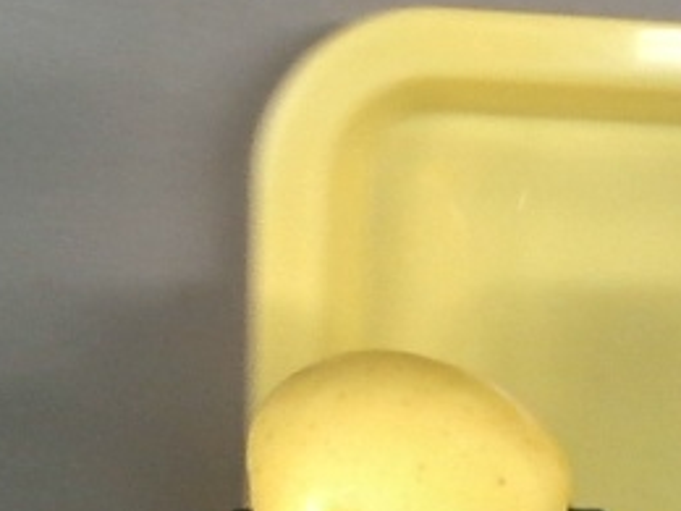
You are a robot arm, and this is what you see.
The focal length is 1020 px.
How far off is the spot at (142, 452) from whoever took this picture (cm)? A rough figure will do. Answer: Estimated at 26 cm.
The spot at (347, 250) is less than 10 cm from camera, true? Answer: No
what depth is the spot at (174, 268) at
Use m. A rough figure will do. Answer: Roughly 0.25 m from the viewpoint.
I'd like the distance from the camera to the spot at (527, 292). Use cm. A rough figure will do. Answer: 24 cm, roughly.
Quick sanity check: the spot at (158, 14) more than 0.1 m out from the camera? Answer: Yes
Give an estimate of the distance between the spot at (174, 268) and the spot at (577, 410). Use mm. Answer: Somewhere around 104 mm.
